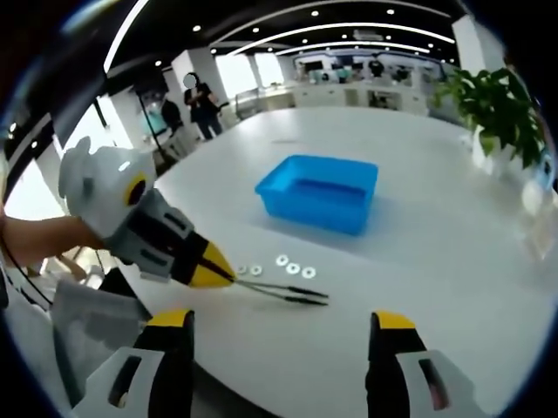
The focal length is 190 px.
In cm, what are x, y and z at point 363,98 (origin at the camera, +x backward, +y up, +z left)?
(-283.3, 245.7, -162.7)

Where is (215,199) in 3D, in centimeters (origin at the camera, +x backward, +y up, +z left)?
(-39.4, 4.8, 14.8)

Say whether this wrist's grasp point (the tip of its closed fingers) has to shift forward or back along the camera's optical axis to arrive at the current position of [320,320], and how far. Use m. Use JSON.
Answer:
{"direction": "forward", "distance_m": 0.050}

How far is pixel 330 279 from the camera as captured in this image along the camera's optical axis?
0.208 meters

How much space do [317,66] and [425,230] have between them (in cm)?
512.1

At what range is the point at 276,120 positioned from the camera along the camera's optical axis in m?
0.807

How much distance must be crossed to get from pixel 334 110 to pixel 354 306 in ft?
3.014

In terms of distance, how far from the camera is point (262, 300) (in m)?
0.207

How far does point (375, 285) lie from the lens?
0.187 m

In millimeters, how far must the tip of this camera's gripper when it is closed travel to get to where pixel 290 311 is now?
76

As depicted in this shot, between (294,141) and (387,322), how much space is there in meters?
0.560

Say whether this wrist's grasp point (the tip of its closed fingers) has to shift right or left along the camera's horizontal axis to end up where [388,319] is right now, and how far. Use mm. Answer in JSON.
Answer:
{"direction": "right", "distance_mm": 57}

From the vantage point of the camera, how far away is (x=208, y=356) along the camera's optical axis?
0.529ft

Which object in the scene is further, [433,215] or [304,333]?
[433,215]

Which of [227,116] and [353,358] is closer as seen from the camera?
[353,358]

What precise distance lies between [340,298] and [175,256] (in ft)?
0.583

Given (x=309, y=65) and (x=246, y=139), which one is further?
(x=309, y=65)

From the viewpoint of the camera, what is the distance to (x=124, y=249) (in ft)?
0.389

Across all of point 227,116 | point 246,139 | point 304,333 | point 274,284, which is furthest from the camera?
point 227,116

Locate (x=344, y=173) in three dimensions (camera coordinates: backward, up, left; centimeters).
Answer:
(-30.0, 8.3, -10.9)

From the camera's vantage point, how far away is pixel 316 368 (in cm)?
13.8

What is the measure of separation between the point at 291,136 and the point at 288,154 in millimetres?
155

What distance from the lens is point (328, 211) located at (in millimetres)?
237

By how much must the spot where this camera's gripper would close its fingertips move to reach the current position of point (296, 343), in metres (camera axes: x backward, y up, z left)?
(-0.036, -0.066, -0.011)

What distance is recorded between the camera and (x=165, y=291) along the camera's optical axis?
24.1 centimetres

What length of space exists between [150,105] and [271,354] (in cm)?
215.7

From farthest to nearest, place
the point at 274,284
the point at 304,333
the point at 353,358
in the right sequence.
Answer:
the point at 274,284
the point at 304,333
the point at 353,358
